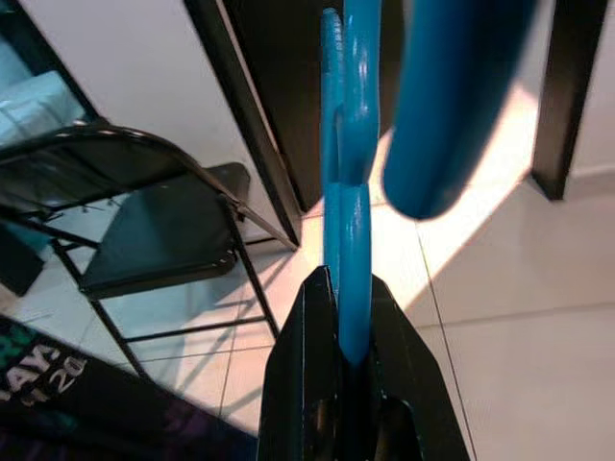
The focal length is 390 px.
<question>What's the length of the vector from the surface at [587, 178] to the surface at [72, 58]?</question>
<answer>1299 millimeters</answer>
<question>What's the length of the vector from the surface at [14, 180] to the surface at [227, 356]?</question>
<answer>631 millimeters</answer>
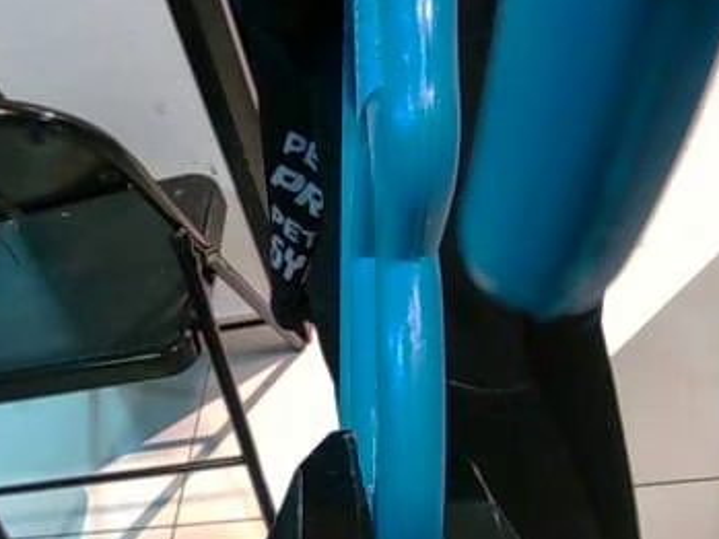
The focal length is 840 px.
<question>What's the length of the vector from the surface at [215, 247] to the surface at [623, 180]?</question>
<answer>929 millimeters</answer>
<question>What's the length of the vector from the surface at [423, 447] to the surface at [200, 476]?</question>
<answer>1183 millimeters</answer>
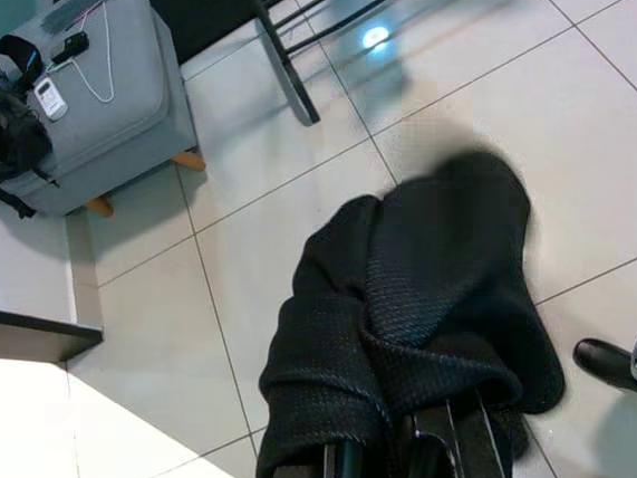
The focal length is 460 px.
<question>What's the length of the vector from the surface at [41, 202] to the surface at [150, 254]?</question>
<answer>280 millimeters</answer>
<question>What's the length of the vector from the surface at [615, 30] to the surface at [445, 95]?</question>
<answer>419 millimeters</answer>
